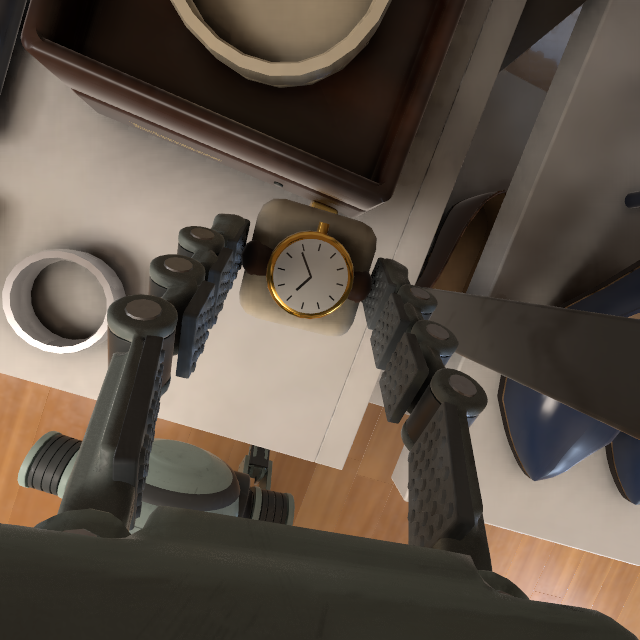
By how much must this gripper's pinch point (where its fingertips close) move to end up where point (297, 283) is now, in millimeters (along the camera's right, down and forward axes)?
(-4, 1, -7)

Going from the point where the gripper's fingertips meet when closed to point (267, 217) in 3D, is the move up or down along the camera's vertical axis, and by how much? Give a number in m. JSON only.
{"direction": "up", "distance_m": 0.024}

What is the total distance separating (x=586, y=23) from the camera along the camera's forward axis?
246 millimetres

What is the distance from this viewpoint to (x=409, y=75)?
20.6 cm

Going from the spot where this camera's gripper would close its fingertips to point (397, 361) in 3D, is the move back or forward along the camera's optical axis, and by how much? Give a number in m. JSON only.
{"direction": "back", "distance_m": 0.033}

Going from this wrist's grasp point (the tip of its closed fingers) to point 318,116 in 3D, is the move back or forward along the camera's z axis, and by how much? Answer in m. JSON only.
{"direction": "forward", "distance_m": 0.056}

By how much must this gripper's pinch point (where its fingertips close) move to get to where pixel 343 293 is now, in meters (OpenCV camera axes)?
(0.014, 0.005, -0.004)

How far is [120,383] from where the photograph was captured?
7.2cm

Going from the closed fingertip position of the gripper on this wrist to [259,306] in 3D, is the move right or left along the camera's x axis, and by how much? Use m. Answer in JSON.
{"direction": "left", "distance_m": 0.019}

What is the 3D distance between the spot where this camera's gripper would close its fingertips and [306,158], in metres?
0.07

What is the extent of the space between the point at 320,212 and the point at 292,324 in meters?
0.05

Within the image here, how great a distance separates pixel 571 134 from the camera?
9.41 inches

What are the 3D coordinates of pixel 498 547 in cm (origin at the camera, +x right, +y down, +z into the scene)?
(65.7, 83.7, 141.5)

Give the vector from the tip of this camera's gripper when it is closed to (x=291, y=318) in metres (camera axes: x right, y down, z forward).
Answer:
(-0.007, 0.014, 0.006)

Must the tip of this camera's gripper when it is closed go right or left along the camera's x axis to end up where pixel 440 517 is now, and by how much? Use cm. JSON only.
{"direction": "right", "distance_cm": 2.8}

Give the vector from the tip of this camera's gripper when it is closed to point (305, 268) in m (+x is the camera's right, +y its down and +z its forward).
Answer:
(-0.001, -0.004, -0.008)

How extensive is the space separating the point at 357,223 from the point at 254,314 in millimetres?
55

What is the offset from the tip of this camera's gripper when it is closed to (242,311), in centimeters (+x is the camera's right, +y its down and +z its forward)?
(-4.7, 0.9, 10.8)

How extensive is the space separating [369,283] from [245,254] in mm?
50

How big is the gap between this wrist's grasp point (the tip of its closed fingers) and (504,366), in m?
0.09
